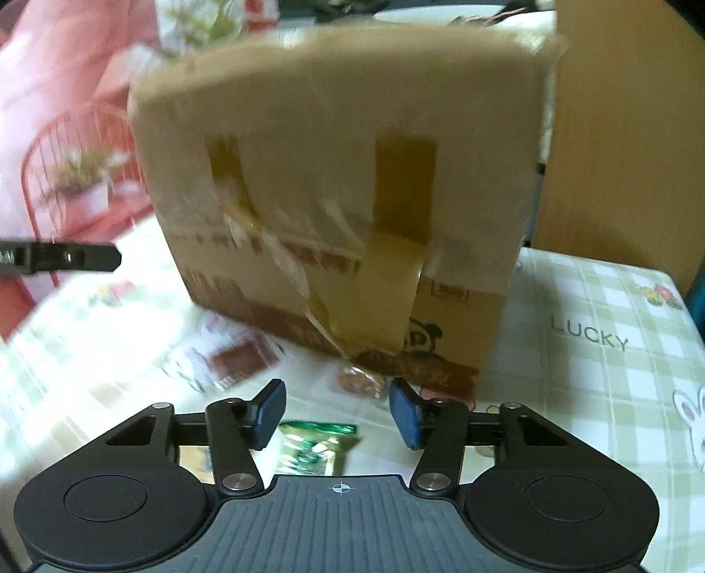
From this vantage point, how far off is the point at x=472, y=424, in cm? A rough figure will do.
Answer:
8 cm from the camera.
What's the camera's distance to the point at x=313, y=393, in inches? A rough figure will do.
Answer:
Around 10 in.
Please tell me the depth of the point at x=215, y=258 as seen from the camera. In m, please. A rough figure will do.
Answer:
About 0.26 m.
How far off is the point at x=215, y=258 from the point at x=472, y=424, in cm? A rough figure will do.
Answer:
My estimate is 24 cm.
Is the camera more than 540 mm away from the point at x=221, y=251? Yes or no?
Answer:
no
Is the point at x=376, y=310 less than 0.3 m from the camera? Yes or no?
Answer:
yes
